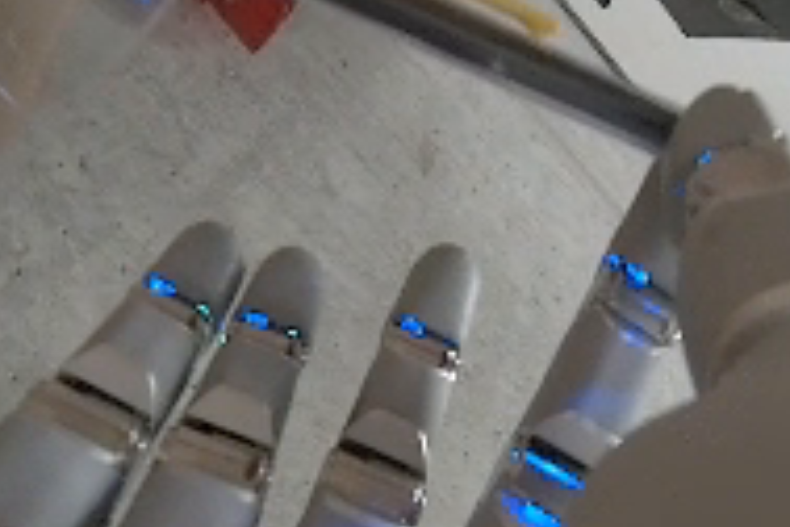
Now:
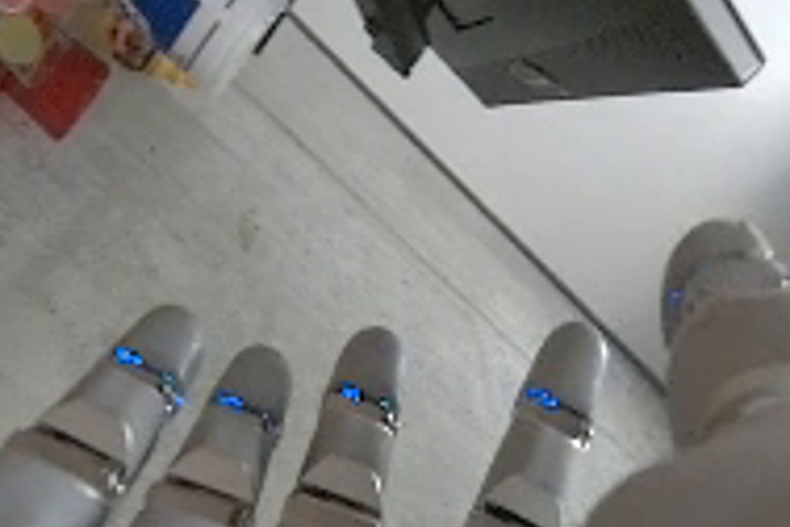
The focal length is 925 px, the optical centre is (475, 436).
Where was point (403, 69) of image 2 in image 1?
out of view
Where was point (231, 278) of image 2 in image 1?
[407, 201]
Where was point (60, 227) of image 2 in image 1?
[248, 142]
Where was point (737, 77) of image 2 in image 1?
out of view
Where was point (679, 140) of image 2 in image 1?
out of view
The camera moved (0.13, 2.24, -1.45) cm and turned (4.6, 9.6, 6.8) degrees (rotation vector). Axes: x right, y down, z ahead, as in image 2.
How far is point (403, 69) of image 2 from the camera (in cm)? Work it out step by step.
Match in image 1: out of view, so can't triangulate
Estimated depth ≈ 86.6 cm
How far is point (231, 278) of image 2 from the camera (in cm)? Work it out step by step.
Match in image 1: (407, 201)
Lens distortion: small, but non-square pixels can throw off triangulation
Estimated depth ≈ 95.1 cm
